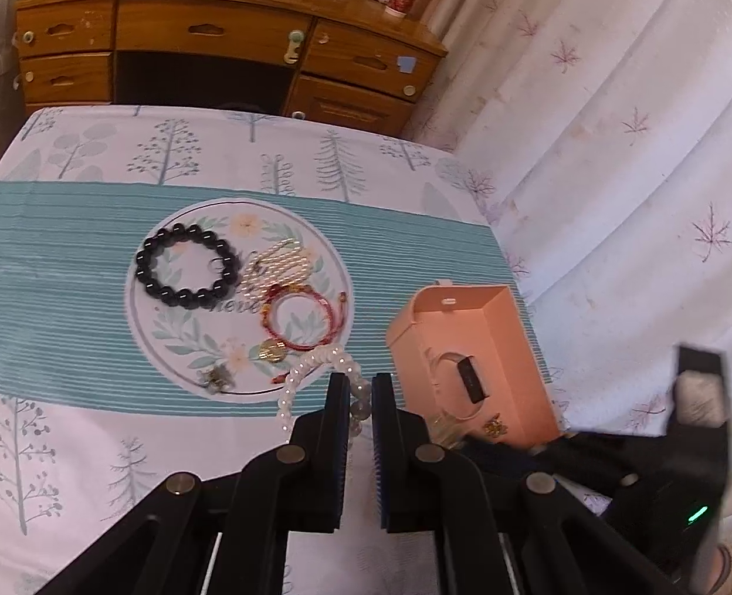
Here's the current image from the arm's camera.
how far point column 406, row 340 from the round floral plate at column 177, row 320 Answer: 0.186 m
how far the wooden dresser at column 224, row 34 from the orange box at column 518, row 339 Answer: 0.862 m
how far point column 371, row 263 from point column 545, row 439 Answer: 0.248 m
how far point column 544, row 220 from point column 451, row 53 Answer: 0.548 m
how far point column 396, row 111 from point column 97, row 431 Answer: 0.977 m
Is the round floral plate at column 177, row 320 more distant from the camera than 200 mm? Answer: yes
